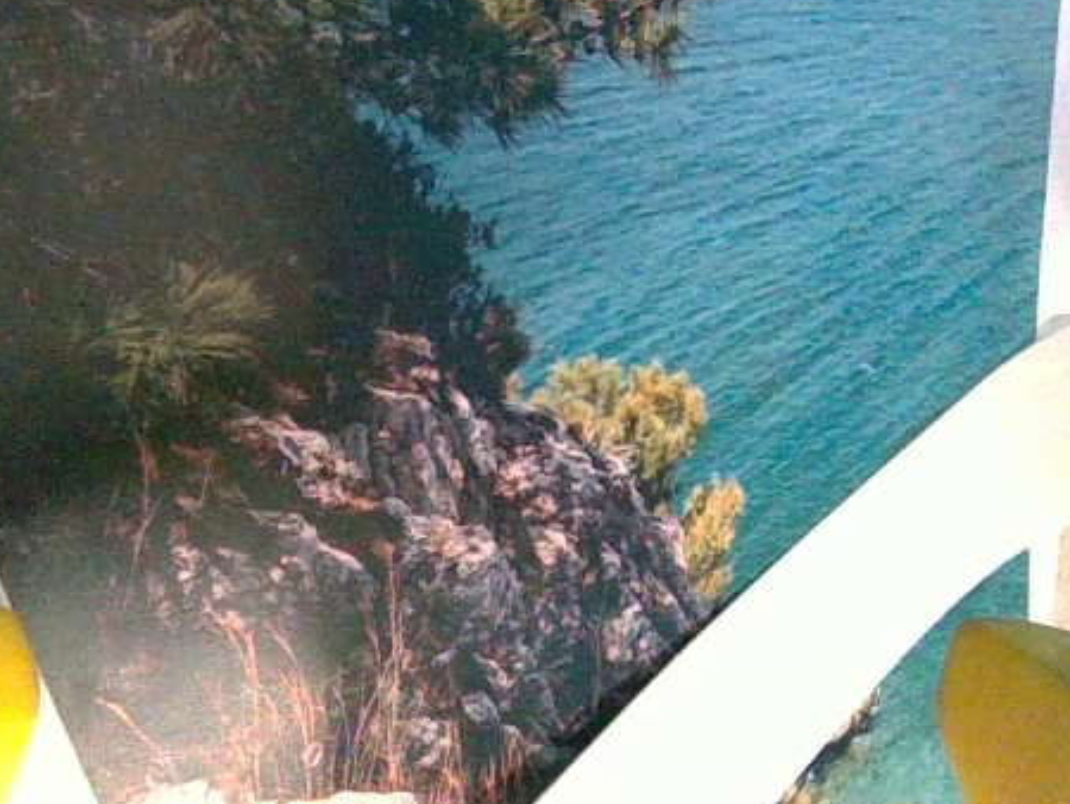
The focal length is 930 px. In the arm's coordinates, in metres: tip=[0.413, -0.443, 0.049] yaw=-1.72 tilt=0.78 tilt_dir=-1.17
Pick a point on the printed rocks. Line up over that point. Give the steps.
Printed rocks: pixel (422, 541)
Spot straight below the gripper: (324, 577)
Error right in the picture ≈ 0.015 m
Error up in the picture ≈ 0.001 m
Picture right, in the arm's axes = (cos(yaw), sin(yaw)) = (cos(-1.72), sin(-1.72)) = (-0.149, -0.989)
Picture up, in the arm's axes = (-sin(yaw), cos(yaw)) = (0.989, -0.149)
Move = error right × picture right + error up × picture up = 0.015 × (-0.149, -0.989) + 0.001 × (0.989, -0.149) = (-0.001, -0.015) m
Goal = tip + move = (0.413, -0.443) + (-0.001, -0.015) = (0.412, -0.458) m
Distance to move = √((-0.001)² + (-0.015)²) = 0.015 m
Lined up before the move (within 0.02 m)? 0.015 < 0.02, so yes
